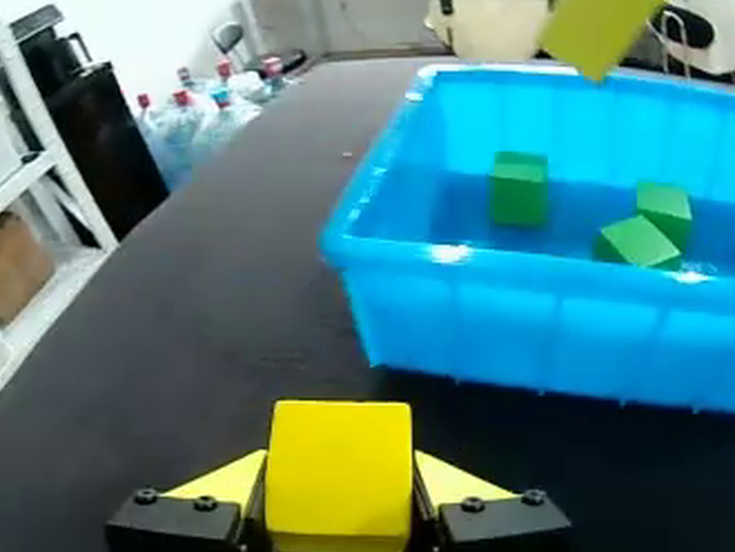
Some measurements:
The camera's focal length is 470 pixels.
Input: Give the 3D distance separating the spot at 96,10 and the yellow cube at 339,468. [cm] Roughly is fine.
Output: 224 cm
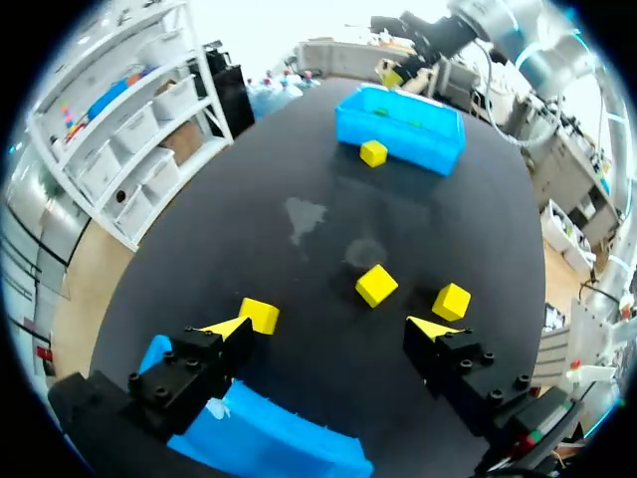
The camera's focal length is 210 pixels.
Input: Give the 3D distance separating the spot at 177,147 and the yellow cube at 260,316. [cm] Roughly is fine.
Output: 161 cm
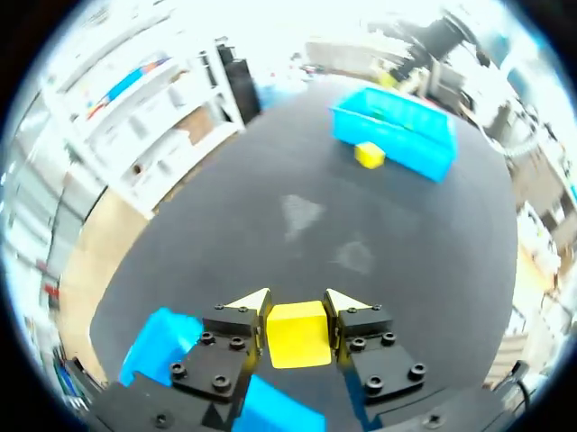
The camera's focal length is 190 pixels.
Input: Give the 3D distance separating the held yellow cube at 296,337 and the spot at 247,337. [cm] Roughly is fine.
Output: 3 cm
